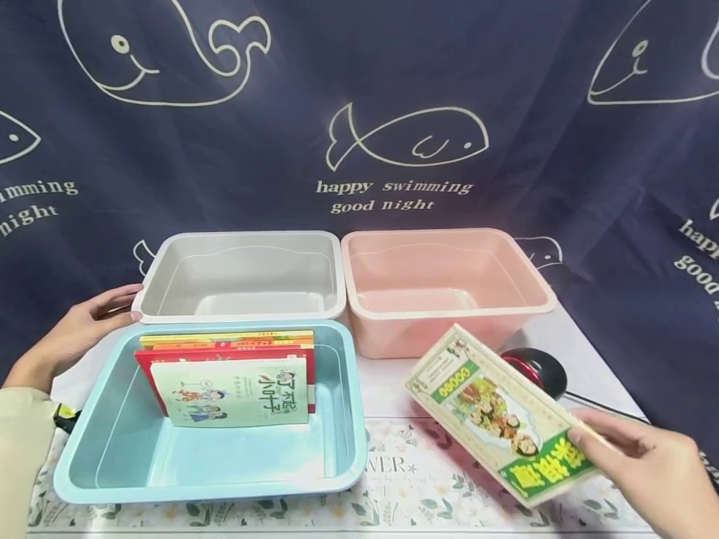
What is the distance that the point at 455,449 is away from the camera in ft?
1.799

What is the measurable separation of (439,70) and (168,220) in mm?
493

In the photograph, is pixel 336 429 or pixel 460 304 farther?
pixel 460 304

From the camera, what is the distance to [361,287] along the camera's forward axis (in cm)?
76.0

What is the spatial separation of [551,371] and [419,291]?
30.8cm

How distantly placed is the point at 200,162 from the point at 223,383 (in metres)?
0.363

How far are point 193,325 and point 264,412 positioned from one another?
0.593 ft

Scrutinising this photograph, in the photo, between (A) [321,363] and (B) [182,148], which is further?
(A) [321,363]

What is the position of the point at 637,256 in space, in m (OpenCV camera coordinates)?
(0.457, -0.023, 0.630)

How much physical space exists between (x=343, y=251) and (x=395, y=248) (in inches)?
4.89

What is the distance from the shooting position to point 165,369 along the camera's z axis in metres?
0.454

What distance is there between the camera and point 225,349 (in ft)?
1.517

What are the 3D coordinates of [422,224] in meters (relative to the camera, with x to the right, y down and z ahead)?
(0.115, -0.093, 0.665)

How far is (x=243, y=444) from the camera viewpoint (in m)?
0.519

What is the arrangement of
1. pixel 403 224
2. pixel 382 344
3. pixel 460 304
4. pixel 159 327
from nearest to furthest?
pixel 159 327 < pixel 382 344 < pixel 403 224 < pixel 460 304

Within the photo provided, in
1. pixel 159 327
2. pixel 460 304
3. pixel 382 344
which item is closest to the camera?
pixel 159 327

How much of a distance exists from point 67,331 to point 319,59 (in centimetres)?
48.9

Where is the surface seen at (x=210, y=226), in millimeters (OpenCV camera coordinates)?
(-268, -86, 612)

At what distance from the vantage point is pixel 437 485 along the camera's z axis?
0.510 meters

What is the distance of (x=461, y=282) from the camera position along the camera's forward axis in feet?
2.458

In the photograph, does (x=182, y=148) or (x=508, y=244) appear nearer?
(x=182, y=148)

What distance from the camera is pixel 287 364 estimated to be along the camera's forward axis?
1.582 feet

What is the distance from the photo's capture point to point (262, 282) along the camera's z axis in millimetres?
750
